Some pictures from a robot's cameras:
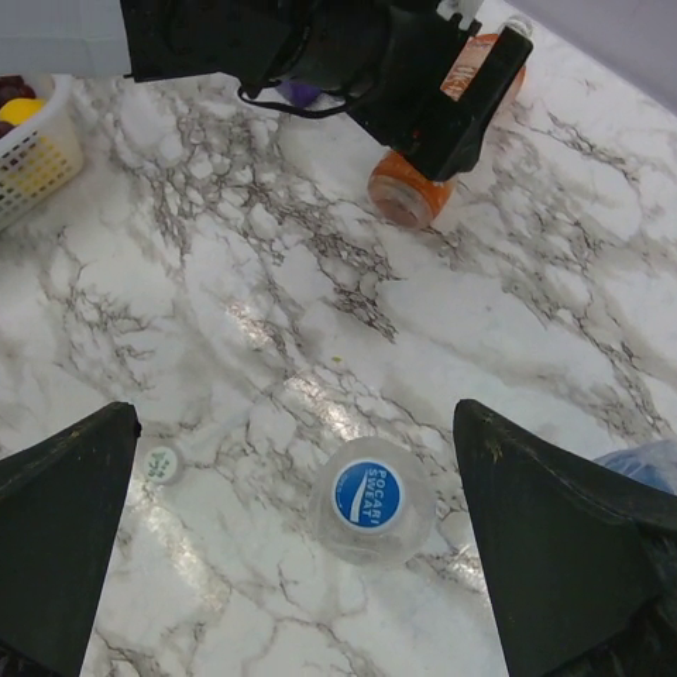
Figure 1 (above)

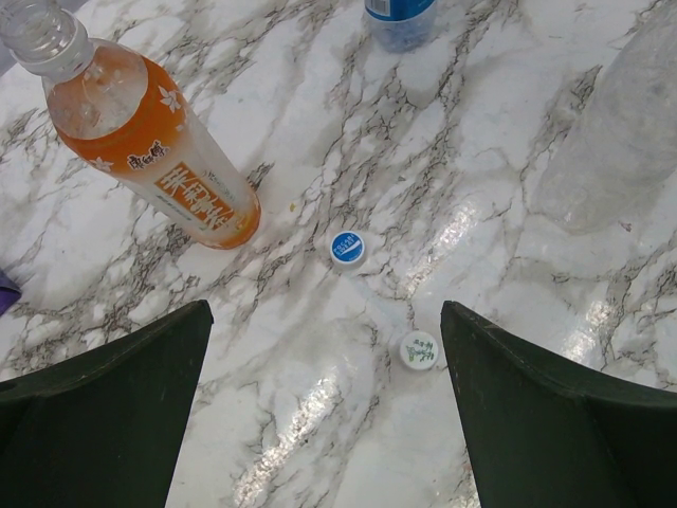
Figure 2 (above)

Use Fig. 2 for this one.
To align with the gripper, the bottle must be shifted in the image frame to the right.
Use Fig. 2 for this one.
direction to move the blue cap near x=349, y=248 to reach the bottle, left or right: left
